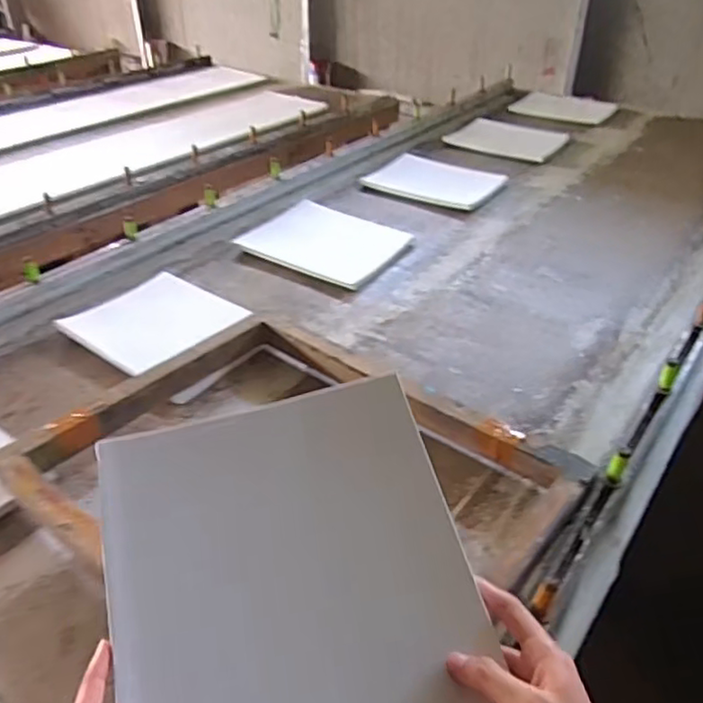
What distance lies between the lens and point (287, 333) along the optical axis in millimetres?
869

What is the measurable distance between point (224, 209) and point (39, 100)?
4.407ft

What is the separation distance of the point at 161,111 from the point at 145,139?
480mm

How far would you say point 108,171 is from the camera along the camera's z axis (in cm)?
152.4

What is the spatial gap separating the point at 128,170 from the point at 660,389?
1.255 metres

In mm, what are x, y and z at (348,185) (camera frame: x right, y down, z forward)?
(-7, -369, 1426)

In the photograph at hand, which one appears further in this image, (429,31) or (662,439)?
(429,31)

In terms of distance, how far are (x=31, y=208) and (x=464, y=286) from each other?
3.059 ft

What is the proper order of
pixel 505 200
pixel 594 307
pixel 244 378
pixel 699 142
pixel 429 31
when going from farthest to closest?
pixel 429 31
pixel 699 142
pixel 505 200
pixel 594 307
pixel 244 378

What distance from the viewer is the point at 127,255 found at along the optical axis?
3.703 ft

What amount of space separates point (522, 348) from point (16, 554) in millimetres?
682

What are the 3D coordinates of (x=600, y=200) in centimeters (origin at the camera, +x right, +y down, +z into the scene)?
(52.4, -31.7, 135.2)

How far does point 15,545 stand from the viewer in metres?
0.645

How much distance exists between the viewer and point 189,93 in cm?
226.0

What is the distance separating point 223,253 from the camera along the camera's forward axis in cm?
117.6

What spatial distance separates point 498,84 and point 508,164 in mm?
685

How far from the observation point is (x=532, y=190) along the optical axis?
1.407 m

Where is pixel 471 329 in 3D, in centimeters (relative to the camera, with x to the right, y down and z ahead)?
(18.1, -3.3, 96.6)

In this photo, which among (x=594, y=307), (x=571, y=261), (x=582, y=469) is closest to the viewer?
(x=582, y=469)

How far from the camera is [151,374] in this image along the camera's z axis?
2.617 ft

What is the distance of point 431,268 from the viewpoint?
1120 mm

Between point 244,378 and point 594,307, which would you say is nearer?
point 244,378

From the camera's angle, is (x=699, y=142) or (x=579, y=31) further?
(x=579, y=31)
